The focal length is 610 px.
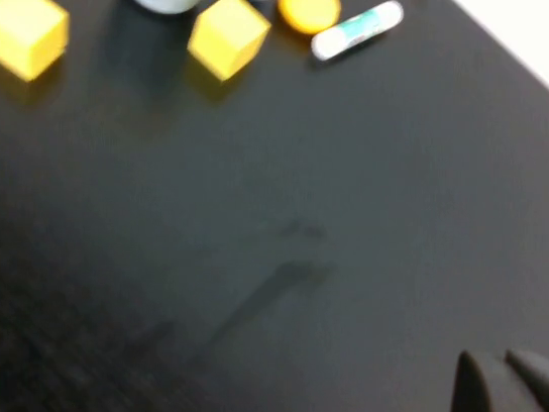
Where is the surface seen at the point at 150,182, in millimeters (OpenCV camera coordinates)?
(-80, -16, 395)

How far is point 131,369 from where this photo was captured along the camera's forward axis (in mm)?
341

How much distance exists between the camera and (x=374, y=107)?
502 mm

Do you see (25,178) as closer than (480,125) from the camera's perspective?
Yes

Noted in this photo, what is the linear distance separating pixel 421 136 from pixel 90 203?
0.906 feet

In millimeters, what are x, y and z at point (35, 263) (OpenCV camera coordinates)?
(-138, 33, 348)

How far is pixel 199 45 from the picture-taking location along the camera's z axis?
440 mm

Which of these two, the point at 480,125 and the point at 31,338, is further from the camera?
the point at 480,125

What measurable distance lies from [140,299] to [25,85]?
15.7cm

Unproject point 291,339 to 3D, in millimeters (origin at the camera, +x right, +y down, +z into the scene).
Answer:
(11, 87, 396)

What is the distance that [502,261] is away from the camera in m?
0.491

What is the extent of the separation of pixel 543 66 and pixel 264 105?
0.309 meters

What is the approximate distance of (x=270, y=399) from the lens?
0.368 meters

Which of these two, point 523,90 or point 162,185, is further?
point 523,90

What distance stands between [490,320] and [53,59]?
1.189 feet

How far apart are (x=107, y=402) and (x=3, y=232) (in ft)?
0.373

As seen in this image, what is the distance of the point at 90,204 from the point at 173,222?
0.173 feet

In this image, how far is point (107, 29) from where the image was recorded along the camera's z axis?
42.9 cm

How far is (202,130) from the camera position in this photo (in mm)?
427

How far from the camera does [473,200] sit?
505mm

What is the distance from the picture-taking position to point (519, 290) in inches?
19.12
